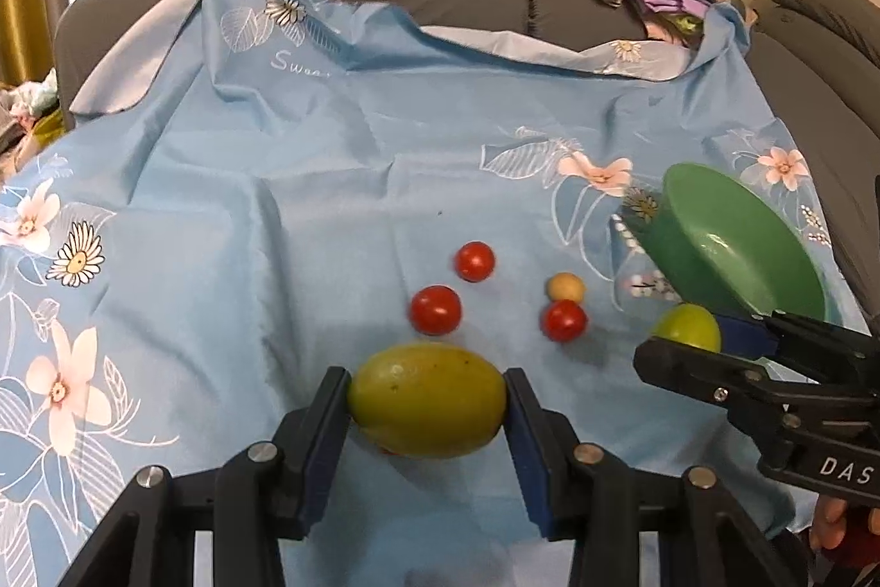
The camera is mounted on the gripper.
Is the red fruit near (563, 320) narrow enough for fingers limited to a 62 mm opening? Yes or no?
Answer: yes
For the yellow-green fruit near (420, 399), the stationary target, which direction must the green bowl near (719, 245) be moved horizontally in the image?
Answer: left
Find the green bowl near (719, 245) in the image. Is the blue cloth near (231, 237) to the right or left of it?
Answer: left
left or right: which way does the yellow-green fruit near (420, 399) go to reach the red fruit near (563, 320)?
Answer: right
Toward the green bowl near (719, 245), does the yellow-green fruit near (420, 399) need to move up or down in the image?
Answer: up
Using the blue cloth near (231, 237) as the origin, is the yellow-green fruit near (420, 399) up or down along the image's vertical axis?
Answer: down
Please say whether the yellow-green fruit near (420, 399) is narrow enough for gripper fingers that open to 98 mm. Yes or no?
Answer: yes
